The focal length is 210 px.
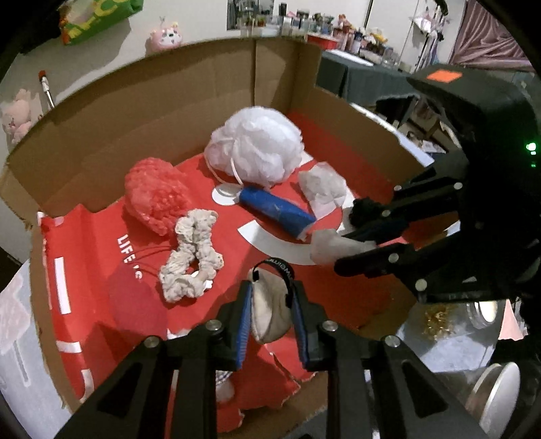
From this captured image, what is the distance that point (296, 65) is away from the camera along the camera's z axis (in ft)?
0.651

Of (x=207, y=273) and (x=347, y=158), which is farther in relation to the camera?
(x=347, y=158)

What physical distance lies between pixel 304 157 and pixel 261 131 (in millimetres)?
96

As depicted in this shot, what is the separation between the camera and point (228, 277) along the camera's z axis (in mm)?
162

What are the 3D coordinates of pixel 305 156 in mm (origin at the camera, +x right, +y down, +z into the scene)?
(43, -100, 249)

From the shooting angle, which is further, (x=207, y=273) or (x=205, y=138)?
(x=205, y=138)

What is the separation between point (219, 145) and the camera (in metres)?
0.188

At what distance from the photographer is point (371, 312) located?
14.9 centimetres

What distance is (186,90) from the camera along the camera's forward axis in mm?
156

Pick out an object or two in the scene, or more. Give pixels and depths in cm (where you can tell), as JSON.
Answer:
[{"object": "black strap", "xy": [283, 267], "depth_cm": 11.6}, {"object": "white mesh pouf", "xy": [256, 145]}, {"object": "cream scrunchie", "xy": [192, 250], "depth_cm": 15.3}, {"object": "green bag", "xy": [98, 17]}, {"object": "blue roll", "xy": [276, 210], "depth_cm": 18.0}, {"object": "cardboard box", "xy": [189, 88], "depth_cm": 15.6}]

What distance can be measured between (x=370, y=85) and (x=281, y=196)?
86.2cm

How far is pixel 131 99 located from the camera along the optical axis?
12.4cm

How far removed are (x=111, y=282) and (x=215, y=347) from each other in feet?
0.373

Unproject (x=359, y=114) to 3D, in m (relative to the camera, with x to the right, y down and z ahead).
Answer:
(0.099, -0.133, 0.188)

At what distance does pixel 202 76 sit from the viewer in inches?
6.02

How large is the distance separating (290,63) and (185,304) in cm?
28.6

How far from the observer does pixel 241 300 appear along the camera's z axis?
0.322 ft

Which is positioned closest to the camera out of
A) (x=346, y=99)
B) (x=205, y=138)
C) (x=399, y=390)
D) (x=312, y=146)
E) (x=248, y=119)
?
(x=399, y=390)
